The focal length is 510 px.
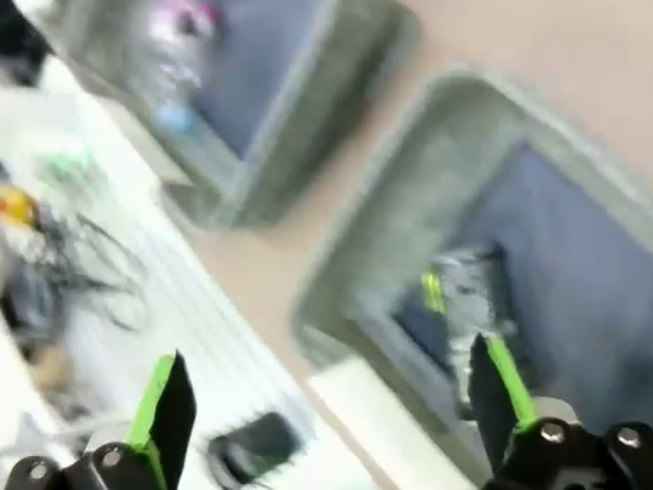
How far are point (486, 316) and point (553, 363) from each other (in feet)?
0.208

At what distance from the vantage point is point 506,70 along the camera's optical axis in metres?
0.327

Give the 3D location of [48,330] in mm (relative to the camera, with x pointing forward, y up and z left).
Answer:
(891, -168, 538)

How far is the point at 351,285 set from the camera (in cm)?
36.6

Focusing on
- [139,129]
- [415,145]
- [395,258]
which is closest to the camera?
[415,145]

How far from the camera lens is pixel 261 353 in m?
0.650

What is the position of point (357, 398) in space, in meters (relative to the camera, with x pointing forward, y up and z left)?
(0.333, -0.102, -0.021)

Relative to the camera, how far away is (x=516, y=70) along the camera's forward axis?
32.3cm

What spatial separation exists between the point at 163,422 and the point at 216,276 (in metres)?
0.386

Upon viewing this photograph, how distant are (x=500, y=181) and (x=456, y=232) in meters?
0.047

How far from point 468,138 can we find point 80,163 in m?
0.723

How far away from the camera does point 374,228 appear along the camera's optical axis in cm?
33.8

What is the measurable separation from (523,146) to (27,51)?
2179 millimetres

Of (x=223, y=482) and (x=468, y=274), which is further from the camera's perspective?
(x=223, y=482)

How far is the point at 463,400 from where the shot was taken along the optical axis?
35.3 centimetres

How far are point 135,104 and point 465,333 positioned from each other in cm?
37.6

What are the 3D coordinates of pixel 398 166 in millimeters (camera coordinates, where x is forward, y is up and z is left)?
(299, 46, -43)

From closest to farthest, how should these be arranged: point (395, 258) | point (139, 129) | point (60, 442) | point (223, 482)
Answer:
1. point (395, 258)
2. point (139, 129)
3. point (223, 482)
4. point (60, 442)

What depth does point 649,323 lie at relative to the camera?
28.3 centimetres

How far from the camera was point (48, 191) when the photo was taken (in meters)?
0.848

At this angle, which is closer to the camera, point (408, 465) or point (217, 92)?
point (408, 465)

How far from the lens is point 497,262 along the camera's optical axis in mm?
324
